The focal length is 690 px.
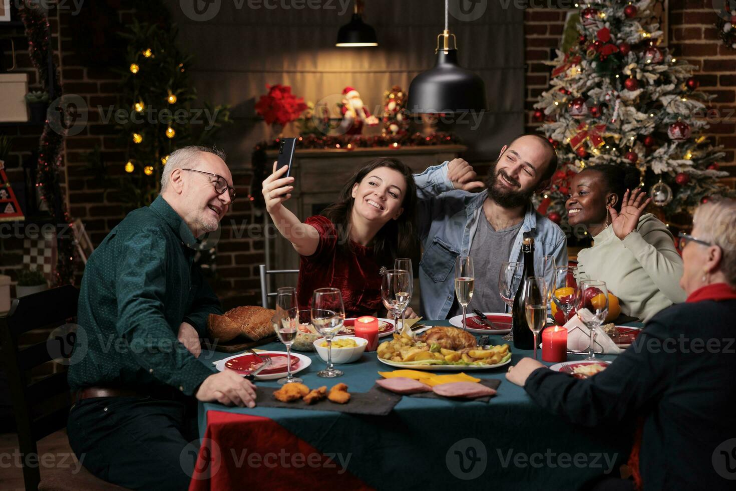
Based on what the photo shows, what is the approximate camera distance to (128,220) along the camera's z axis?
2.05 m

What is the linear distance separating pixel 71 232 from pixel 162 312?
7.91 feet

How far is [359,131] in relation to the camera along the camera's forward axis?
5.24 metres

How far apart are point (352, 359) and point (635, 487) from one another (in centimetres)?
75

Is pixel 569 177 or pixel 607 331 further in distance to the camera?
pixel 569 177

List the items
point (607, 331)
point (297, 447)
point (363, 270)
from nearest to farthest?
1. point (297, 447)
2. point (607, 331)
3. point (363, 270)

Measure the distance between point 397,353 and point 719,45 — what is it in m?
4.60

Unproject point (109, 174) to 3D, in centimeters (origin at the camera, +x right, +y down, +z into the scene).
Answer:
(-192, -53, 511)

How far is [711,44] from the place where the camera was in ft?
17.0

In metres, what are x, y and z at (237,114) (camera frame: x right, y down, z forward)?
(-1.01, -1.01, 5.29)

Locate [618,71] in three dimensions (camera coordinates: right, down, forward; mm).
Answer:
(1712, -1189, 4688)

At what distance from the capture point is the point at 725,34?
510 cm

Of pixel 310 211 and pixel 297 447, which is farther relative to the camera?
pixel 310 211

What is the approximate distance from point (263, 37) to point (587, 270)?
11.8ft

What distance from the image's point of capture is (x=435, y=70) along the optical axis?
238 centimetres

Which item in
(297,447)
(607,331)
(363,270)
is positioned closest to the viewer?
(297,447)

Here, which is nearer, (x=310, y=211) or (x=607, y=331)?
(x=607, y=331)

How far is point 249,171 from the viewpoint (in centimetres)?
534

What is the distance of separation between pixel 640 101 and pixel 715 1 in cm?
121

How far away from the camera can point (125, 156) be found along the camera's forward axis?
5105 millimetres

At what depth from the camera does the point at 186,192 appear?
214cm

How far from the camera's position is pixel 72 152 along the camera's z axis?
504 cm

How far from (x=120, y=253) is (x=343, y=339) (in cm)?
69
